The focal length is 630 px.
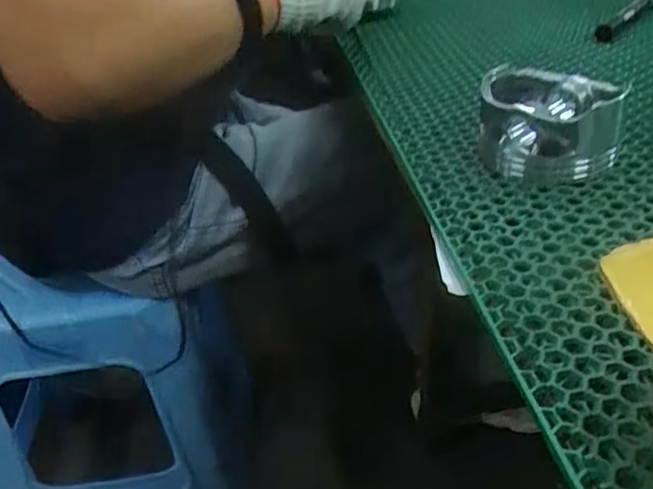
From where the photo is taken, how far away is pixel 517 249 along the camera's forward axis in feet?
1.088

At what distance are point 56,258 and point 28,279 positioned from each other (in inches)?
2.25

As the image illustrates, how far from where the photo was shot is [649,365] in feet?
0.850

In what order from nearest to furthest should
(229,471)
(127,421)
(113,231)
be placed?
(113,231)
(229,471)
(127,421)

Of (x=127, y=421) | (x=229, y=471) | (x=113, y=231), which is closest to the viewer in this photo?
(x=113, y=231)

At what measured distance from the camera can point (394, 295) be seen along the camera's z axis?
89.6 centimetres

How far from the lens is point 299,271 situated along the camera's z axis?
2.795 ft

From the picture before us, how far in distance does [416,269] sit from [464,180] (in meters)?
0.462

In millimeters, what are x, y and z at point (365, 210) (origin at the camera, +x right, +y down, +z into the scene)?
(45, -39, 712)

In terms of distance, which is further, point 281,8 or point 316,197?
point 316,197

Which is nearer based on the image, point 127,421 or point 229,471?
point 229,471

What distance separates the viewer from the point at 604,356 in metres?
0.266

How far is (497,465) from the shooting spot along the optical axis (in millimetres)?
1032

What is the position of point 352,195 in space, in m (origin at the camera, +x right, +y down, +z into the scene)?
(0.029, -0.053, 0.681)

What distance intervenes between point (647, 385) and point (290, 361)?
0.771 m

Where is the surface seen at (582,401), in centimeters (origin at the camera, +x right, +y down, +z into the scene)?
(10.1, 6.2, 24.7)

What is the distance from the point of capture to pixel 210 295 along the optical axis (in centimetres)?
77.4

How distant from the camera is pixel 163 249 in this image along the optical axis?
64.0cm

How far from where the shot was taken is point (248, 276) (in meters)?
0.848

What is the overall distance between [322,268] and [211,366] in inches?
8.08

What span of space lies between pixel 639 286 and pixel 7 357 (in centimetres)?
63.5

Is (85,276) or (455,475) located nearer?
(85,276)

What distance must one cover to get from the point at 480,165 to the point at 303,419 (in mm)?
729
